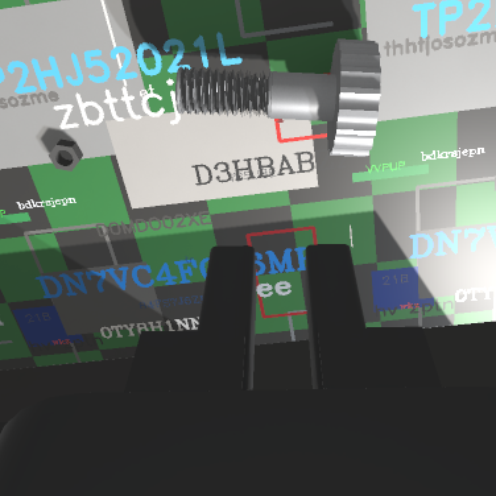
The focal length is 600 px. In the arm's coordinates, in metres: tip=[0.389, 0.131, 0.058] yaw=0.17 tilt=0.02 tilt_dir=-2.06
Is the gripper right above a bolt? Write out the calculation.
Bolt: pixel (300, 95)
Spot straight below the gripper: (280, 114)
Error right in the image ~ 0.008 m
Error up in the image ~ 0.009 m
Image right, in the arm's axes = (cos(yaw), sin(yaw)) = (cos(0.17), sin(0.17)) = (0.986, 0.169)
Image up, in the arm's axes = (-sin(yaw), cos(yaw)) = (-0.169, 0.986)
Move = error right * image right + error up * image up = 0.008 * (0.986, 0.169) + 0.009 * (-0.169, 0.986) = (0.006, 0.010) m
New position = tip + move = (0.389, 0.131) + (0.006, 0.010) = (0.395, 0.141) m
Length of the move = sqrt(0.006**2 + 0.010**2) = 0.012 m
Lined up (within 0.02 m)? 0.012 < 0.02, so yes
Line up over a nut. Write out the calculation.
Nut: pixel (62, 161)
Spot straight below the gripper: (280, 114)
Error right in the image ~ -0.106 m
Error up in the image ~ -0.034 m
Image right, in the arm's axes = (cos(yaw), sin(yaw)) = (cos(0.17), sin(0.17)) = (0.986, 0.169)
Image up, in the arm's axes = (-sin(yaw), cos(yaw)) = (-0.169, 0.986)
Move = error right * image right + error up * image up = -0.106 * (0.986, 0.169) + (-0.034) * (-0.169, 0.986) = (-0.099, -0.051) m
New position = tip + move = (0.389, 0.131) + (-0.099, -0.051) = (0.290, 0.080) m
Length of the move = sqrt((-0.099)**2 + (-0.051)**2) = 0.111 m
Lined up before the move (within 0.02 m)? 0.111 >= 0.02, so no
